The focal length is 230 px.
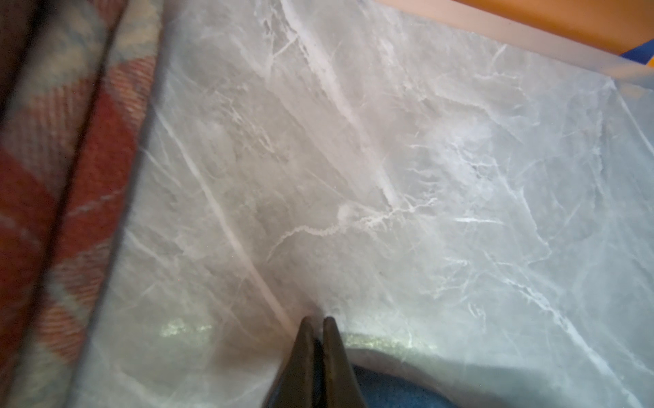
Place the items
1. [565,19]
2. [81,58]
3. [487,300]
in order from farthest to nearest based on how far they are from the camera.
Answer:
[565,19] > [487,300] > [81,58]

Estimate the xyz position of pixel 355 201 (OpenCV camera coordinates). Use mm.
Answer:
(17, 0, 108)

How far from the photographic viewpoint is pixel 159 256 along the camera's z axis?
0.302 feet

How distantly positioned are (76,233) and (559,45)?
259 mm

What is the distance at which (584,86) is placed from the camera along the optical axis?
0.454 ft

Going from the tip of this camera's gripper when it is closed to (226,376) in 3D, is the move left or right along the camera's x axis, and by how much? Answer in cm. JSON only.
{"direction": "left", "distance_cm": 3.7}

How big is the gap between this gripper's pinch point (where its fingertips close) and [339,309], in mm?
14

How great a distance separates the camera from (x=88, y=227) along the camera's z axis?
7.9cm

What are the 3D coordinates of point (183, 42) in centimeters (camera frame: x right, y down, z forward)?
(-5.9, -6.4, 9.9)

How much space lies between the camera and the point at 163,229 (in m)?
0.093

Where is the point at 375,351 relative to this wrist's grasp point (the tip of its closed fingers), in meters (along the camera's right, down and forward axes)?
(0.027, 0.014, 0.011)

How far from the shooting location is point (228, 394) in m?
0.093

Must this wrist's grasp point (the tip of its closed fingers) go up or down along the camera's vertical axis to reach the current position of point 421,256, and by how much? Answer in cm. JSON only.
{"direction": "up", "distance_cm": 2.5}

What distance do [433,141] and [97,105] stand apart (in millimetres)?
142

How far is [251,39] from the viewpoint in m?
0.104

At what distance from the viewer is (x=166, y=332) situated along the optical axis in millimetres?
91

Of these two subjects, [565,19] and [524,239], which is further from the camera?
[565,19]

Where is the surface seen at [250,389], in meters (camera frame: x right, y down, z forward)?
(-0.028, 0.073, 0.095)

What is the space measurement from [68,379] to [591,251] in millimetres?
251

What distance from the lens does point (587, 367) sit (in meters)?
0.125

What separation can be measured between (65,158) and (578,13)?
28.4 cm

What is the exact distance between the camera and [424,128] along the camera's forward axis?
11.7cm

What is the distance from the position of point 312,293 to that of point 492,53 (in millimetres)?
155

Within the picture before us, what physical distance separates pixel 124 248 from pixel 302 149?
81 mm

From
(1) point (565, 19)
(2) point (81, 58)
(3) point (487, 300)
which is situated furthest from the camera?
(1) point (565, 19)

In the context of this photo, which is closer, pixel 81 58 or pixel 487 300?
pixel 81 58

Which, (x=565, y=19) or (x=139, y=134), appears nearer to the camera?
(x=139, y=134)
